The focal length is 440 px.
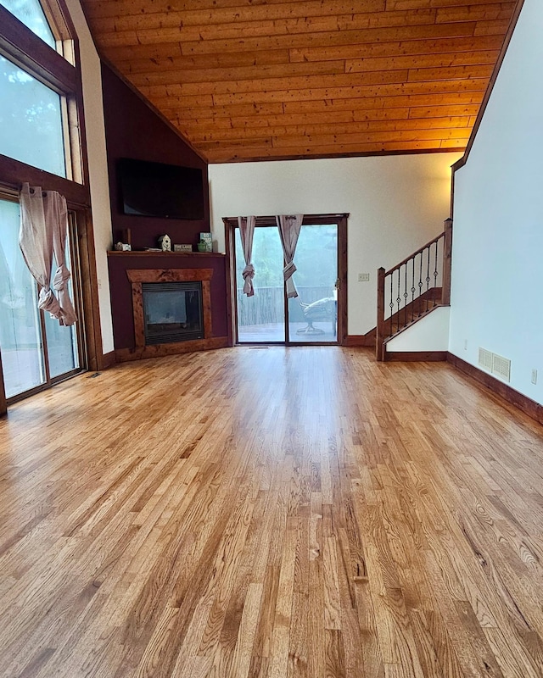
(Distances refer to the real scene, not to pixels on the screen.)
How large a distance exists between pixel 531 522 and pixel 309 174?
6.53 meters

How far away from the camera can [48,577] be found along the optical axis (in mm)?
1836

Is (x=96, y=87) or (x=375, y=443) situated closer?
(x=375, y=443)

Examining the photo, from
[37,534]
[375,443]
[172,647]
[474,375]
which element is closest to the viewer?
[172,647]

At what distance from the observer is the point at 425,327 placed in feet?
19.9

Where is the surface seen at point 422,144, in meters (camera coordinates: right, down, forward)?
(2.44, -3.15, 7.14)

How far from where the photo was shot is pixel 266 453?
3068 mm

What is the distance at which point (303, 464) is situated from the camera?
2.87 metres

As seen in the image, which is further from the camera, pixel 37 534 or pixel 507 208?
pixel 507 208

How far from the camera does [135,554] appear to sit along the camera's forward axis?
1970 mm

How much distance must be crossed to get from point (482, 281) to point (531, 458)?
239cm

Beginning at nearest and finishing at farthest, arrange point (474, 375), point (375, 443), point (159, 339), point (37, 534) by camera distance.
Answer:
point (37, 534) < point (375, 443) < point (474, 375) < point (159, 339)

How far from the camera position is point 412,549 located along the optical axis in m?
1.96

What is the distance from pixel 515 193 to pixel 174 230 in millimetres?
4943

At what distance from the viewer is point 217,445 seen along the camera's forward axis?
3.25 metres

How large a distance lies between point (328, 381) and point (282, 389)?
2.00 feet

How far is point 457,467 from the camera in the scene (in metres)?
2.78

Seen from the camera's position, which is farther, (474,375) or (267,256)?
(267,256)

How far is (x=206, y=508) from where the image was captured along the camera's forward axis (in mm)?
2354

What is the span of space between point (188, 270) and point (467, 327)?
4.24m

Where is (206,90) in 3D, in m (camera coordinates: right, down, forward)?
(-0.91, -3.48, 6.16)

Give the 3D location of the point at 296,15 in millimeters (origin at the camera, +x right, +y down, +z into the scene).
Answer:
(289, -3733, 5086)

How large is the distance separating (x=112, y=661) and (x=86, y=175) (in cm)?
548
